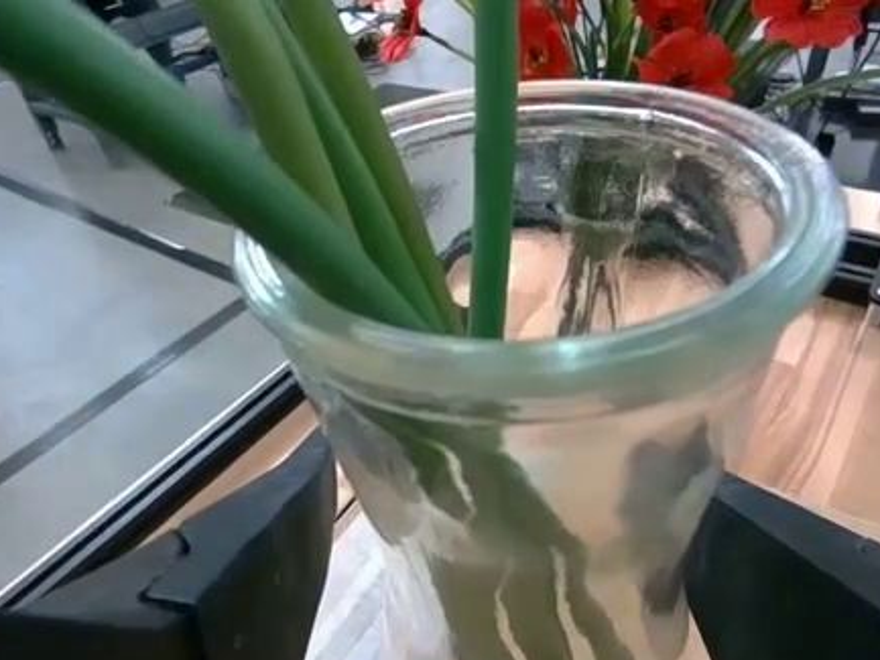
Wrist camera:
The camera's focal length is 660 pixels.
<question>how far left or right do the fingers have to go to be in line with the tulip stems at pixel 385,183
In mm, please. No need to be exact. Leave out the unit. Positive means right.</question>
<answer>-18</answer>
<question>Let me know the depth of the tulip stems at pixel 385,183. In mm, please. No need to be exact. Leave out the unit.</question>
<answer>79</answer>
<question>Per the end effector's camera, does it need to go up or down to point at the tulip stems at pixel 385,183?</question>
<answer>up</answer>
